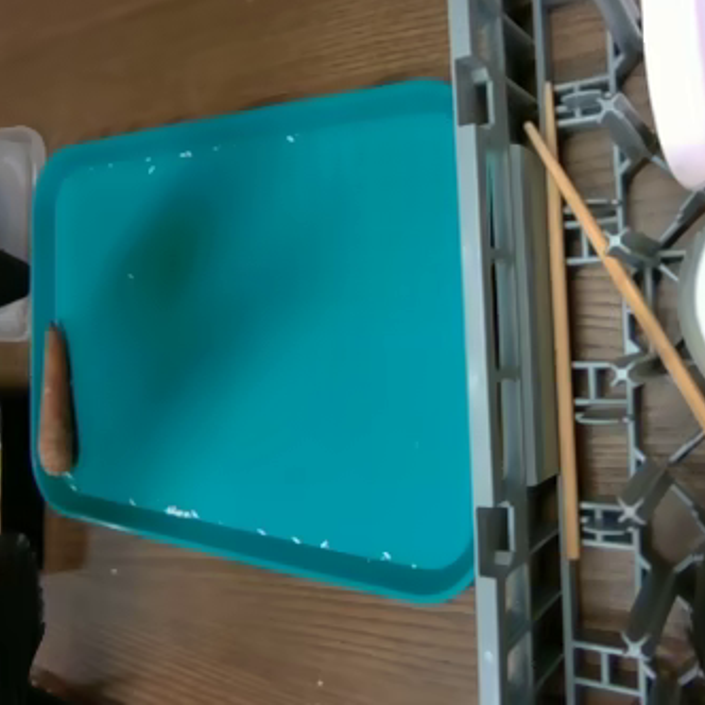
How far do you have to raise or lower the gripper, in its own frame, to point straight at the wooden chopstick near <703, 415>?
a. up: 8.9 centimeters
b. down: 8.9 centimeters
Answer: b
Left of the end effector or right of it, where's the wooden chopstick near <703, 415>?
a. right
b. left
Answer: a
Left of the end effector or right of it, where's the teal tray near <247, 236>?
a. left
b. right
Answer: a
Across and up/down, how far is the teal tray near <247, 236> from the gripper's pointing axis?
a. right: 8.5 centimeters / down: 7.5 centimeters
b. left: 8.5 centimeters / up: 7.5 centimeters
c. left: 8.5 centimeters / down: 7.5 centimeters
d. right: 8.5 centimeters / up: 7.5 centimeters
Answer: c
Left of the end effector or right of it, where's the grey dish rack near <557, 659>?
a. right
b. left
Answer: a
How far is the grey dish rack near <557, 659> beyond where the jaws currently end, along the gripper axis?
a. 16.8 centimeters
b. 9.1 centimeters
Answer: a
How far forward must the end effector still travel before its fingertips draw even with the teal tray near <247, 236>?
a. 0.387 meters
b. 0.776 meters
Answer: a
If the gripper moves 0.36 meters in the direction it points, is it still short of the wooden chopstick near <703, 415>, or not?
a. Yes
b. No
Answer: b
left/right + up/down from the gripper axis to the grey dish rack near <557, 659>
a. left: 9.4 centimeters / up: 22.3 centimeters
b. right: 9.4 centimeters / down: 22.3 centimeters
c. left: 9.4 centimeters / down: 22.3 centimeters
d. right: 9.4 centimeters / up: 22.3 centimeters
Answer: b
